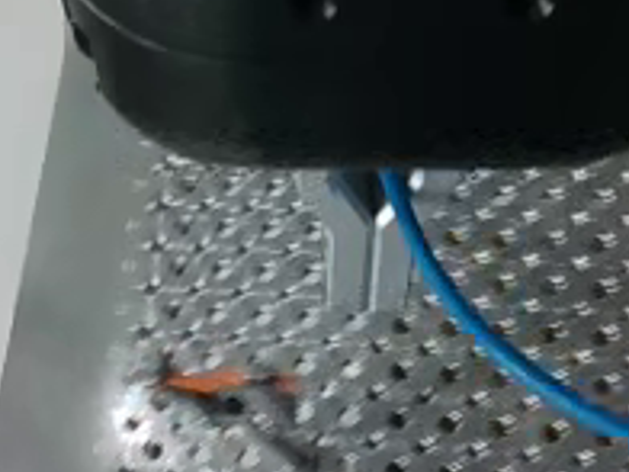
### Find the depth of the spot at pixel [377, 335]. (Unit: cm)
40.6

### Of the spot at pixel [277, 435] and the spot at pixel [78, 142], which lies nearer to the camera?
spot at pixel [277, 435]

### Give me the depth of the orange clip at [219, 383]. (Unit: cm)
40.6

